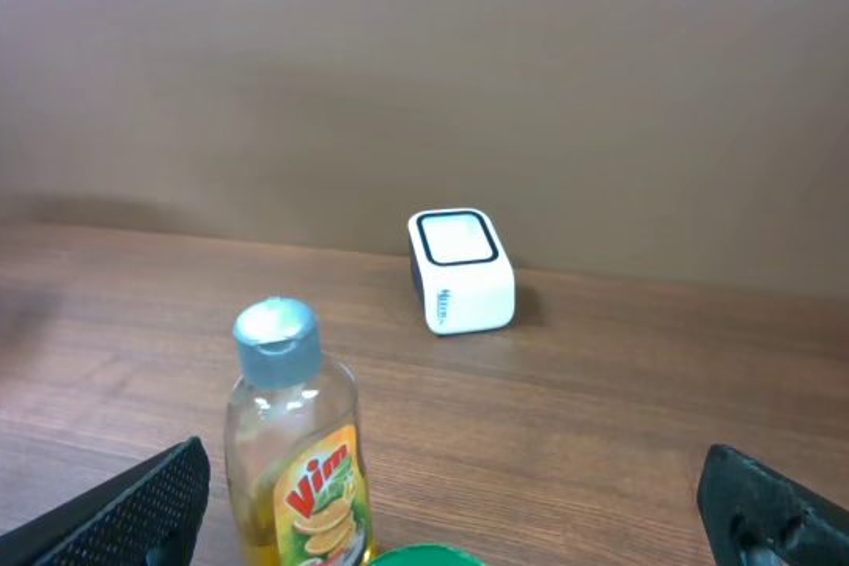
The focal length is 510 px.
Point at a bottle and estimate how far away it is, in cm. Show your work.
Position in the image: (293, 441)
Edges: (225, 441), (357, 426)
Span in pixels = √((357 - 225)² + (441 - 426)²) = 133 px
Real span ≈ 5.3 cm
Distance = focal length × real span / span in pixels = 510 × 5.3 / 133 = 20.3 cm
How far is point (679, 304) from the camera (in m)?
0.556
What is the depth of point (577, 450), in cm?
35.9
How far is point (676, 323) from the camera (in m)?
0.522
